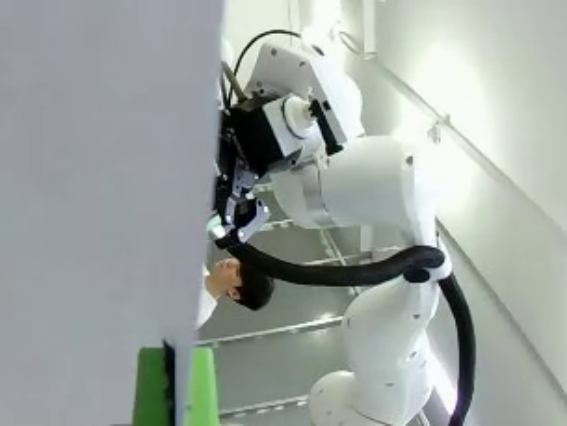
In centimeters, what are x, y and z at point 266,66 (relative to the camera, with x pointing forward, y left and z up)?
(61.1, 1.3, 13.5)

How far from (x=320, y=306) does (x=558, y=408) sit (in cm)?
247.9

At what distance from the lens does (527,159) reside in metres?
2.832

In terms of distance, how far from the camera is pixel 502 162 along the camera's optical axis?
3031 millimetres

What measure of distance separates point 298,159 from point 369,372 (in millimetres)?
349

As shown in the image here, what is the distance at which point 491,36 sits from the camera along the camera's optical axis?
2.887 metres

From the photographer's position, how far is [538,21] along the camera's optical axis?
8.360ft

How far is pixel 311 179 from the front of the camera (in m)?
0.713

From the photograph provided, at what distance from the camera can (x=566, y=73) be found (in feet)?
8.049

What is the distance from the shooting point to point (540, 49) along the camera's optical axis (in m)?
2.579

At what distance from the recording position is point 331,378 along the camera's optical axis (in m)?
0.975

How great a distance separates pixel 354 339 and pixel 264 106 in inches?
15.21

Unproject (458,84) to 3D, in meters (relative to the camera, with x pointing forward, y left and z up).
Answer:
(3.264, -0.888, 0.625)

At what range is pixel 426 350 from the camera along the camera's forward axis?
864 mm

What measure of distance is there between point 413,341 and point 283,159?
344mm

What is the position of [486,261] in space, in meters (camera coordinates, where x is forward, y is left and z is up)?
(3.316, -1.033, -0.247)
